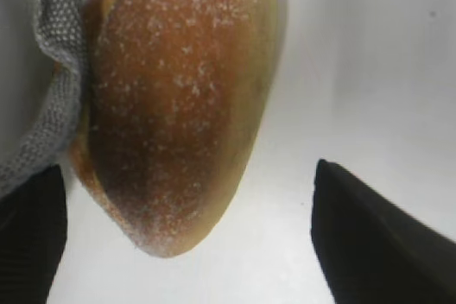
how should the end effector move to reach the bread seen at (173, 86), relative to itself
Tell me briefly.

Estimate: 4 millimeters to the left, 27 millimeters up and 15 millimeters forward.

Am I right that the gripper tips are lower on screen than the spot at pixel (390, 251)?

No.

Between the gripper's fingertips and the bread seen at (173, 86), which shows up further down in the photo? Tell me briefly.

In the photo, the gripper's fingertips appear further down.

